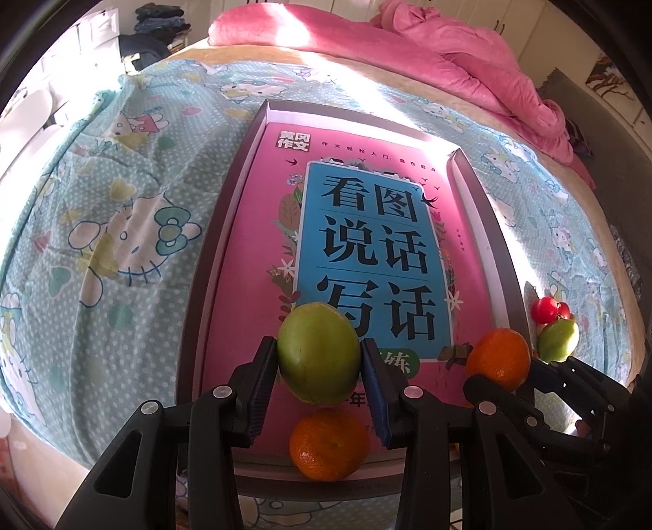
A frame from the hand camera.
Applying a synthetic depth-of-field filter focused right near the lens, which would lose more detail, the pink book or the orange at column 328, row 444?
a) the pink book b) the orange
a)
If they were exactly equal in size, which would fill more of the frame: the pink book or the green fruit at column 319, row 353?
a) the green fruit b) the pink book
a)
